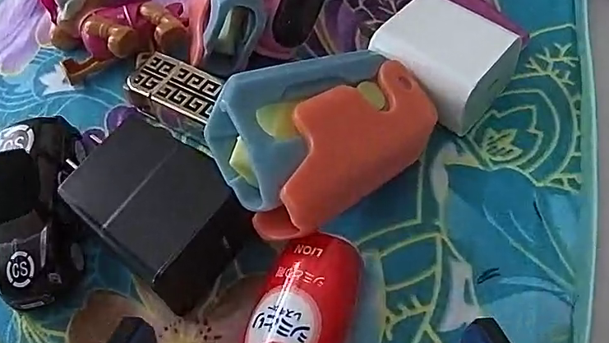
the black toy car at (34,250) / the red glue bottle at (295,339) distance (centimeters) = 8.8
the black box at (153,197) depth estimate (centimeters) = 14.1
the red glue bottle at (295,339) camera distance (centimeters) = 12.6
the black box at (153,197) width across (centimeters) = 3.9
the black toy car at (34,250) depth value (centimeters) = 14.4
